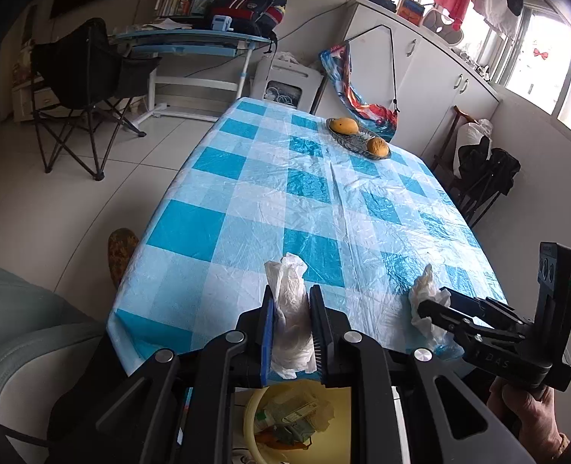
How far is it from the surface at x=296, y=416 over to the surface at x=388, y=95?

57.2 inches

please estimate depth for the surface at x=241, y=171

10.1 inches

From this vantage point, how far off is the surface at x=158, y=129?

42.7 inches

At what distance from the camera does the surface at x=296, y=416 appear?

13.3 inches

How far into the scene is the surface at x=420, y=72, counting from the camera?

36.5 inches

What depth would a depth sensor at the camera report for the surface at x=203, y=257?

6.5 inches

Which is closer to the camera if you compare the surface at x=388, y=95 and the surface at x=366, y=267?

the surface at x=366, y=267

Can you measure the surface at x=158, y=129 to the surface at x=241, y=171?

46.5 inches

